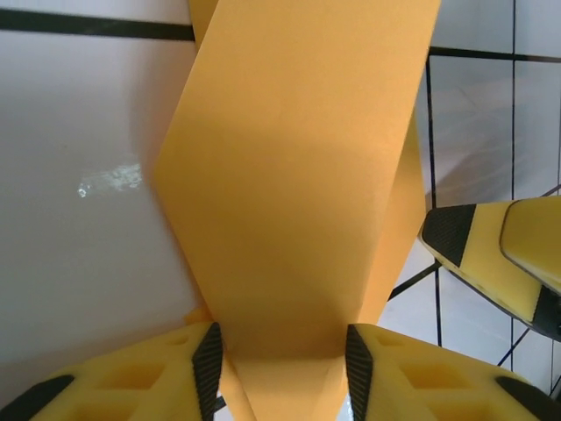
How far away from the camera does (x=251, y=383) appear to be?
0.331 feet

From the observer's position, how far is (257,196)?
0.278ft

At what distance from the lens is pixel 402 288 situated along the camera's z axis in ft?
0.507

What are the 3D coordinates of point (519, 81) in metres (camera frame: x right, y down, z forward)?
(0.153, -0.084, 0.218)

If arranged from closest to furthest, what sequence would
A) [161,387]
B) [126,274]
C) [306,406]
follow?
[161,387] < [126,274] < [306,406]

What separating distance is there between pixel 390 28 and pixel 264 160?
0.041 metres

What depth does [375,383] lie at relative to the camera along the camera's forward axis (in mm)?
67

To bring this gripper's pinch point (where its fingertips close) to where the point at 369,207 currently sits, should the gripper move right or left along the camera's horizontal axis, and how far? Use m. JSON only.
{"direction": "right", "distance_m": 0.022}

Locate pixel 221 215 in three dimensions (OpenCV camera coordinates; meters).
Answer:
(-0.014, 0.001, 0.086)

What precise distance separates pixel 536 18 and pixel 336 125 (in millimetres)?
238

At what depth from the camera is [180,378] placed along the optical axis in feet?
0.209

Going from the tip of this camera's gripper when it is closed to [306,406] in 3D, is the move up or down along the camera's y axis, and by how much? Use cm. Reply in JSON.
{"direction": "down", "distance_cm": 2.5}

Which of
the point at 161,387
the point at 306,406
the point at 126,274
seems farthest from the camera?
the point at 306,406

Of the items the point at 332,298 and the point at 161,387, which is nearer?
the point at 161,387

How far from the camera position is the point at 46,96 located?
6.9cm

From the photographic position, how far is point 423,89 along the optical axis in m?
0.151

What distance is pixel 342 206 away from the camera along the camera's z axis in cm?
8.7

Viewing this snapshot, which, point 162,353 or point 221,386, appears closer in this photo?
point 162,353

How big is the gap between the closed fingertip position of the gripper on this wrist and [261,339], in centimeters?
0.7

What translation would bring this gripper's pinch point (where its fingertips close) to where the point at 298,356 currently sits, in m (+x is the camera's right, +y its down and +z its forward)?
(0.004, 0.007, 0.005)

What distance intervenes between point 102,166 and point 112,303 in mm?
32

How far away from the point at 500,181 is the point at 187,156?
8.12 inches

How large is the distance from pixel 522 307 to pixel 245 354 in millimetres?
127

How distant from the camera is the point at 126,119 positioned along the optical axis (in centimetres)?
7.8

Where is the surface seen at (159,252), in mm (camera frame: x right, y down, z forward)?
(-30, 10, 85)

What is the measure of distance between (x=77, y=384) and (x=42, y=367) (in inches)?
0.68
